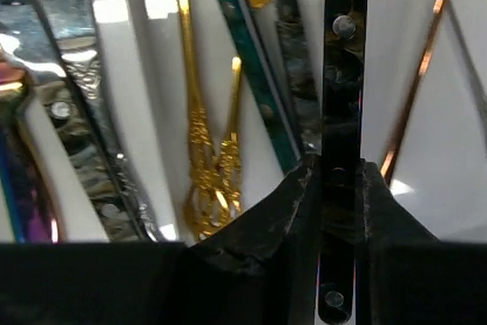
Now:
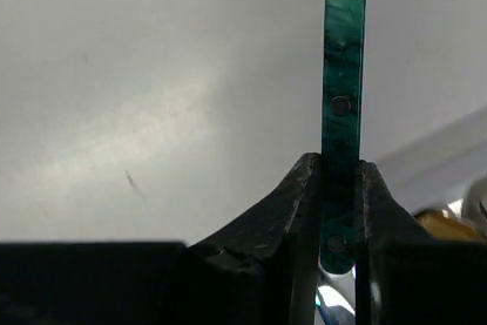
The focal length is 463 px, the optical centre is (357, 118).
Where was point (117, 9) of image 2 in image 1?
out of view
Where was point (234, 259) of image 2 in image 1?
on the gripper
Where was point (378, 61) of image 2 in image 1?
out of view
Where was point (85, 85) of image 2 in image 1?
out of view
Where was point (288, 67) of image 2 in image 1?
out of view
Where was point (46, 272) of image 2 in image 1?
on the gripper
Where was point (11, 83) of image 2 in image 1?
out of view
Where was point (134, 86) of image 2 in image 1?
out of view
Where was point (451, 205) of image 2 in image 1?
out of view
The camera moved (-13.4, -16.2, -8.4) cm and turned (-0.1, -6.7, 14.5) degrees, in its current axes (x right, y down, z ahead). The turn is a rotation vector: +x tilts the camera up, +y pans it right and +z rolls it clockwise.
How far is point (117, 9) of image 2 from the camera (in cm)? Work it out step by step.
In image 1: out of view, so can't triangulate
Depth by eye ~ 22.6 cm
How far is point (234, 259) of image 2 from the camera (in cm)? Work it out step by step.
In image 1: it moves with the camera, so can't triangulate
Depth by eye ~ 6.8 cm
